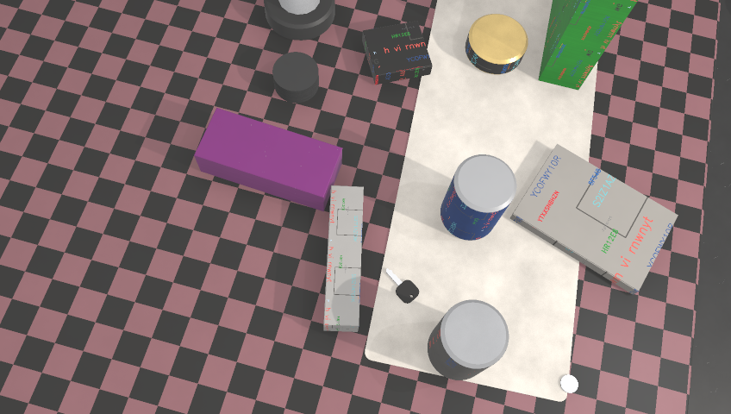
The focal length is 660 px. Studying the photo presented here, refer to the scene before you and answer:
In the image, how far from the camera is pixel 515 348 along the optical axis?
815 millimetres

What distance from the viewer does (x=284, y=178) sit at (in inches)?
32.61

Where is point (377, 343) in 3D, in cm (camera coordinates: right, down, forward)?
(1.4, 16.6, 80.8)

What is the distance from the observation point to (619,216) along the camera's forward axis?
86.8 cm

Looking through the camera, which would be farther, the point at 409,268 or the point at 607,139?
the point at 607,139

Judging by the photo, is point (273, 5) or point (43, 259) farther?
point (273, 5)

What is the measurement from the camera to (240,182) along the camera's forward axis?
869mm

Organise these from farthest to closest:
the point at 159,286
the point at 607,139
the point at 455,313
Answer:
the point at 607,139, the point at 159,286, the point at 455,313

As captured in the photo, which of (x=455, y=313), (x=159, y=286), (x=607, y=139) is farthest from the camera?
(x=607, y=139)

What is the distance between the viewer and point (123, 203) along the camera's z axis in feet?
2.82

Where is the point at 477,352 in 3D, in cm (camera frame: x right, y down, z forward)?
(11.8, 15.3, 70.1)

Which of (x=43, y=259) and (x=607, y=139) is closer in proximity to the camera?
(x=43, y=259)

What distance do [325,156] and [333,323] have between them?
21.0cm

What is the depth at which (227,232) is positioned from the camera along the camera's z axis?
0.85 metres

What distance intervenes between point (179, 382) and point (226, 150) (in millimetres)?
286

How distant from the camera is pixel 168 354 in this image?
0.79 metres

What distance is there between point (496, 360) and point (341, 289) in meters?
0.20

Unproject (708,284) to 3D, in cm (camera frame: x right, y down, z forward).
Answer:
(84.4, 19.0, 163.6)

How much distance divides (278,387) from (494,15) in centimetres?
58.9

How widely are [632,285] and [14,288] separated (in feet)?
2.51

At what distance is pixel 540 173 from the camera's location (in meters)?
0.88

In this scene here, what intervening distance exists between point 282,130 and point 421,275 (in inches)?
10.11

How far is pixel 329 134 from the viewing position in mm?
910
